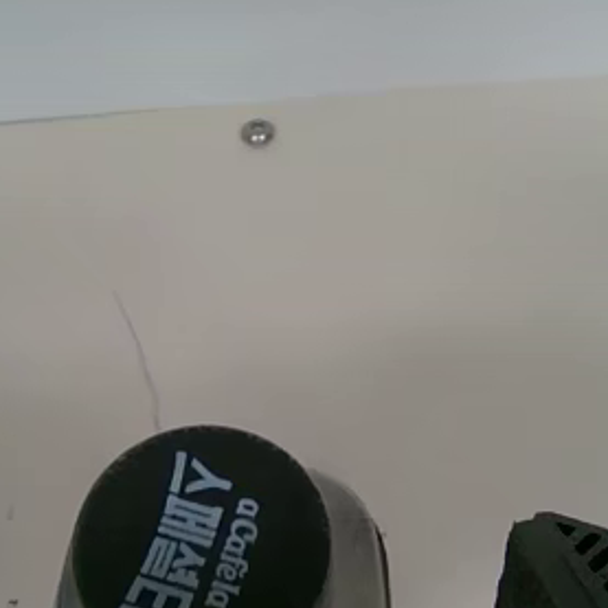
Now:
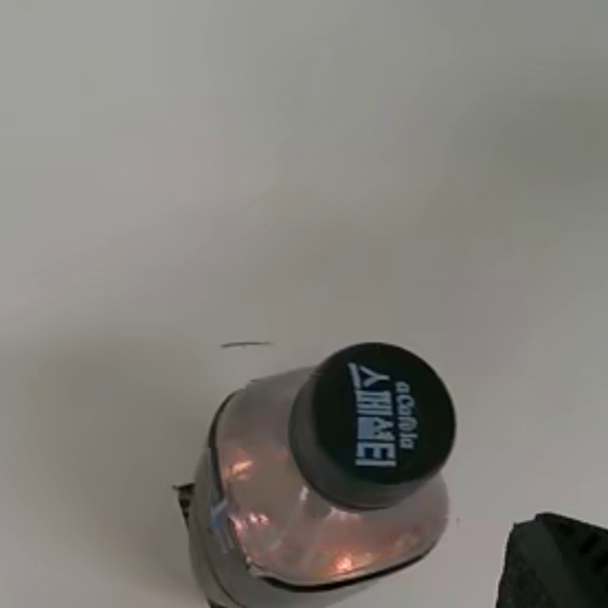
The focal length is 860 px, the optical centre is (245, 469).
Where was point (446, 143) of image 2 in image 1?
out of view
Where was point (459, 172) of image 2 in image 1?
out of view
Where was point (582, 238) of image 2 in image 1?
out of view
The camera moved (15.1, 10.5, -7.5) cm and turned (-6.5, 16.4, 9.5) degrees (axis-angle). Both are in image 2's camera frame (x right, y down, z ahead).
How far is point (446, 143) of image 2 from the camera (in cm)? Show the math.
In image 1: out of view, so can't triangulate
Estimated depth ≈ 44.9 cm
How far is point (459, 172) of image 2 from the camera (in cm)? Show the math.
In image 1: out of view, so can't triangulate
Estimated depth ≈ 44.4 cm
